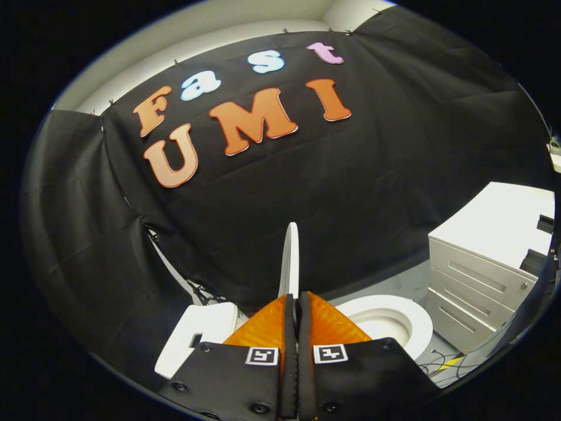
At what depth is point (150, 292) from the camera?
0.83 metres

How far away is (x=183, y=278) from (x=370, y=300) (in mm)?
1266

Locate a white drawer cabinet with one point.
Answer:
(480,275)

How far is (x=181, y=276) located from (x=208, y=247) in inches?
16.09

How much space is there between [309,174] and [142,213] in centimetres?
106.8

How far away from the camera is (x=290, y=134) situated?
3.029ft

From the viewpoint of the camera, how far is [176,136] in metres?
0.89

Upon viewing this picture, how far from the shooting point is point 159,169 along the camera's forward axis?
949 millimetres

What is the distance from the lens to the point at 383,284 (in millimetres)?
1168

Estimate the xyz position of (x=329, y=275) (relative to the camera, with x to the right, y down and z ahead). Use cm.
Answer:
(32.1, 49.0, 117.0)

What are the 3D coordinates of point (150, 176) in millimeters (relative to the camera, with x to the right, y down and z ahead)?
(-811, -246, 976)

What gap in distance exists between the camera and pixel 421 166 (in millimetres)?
955

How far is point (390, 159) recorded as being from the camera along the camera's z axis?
970 millimetres

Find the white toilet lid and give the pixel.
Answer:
(290, 257)

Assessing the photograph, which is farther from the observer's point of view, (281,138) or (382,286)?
(382,286)

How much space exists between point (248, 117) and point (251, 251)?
0.87 metres

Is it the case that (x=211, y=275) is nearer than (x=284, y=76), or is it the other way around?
(x=284, y=76)

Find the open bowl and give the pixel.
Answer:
[384, 323]

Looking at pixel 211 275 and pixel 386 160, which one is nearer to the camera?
pixel 386 160

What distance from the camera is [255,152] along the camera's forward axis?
0.94m

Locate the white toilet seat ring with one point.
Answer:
(417, 324)

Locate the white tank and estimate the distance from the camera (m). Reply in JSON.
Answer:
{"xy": [191, 338], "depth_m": 0.362}
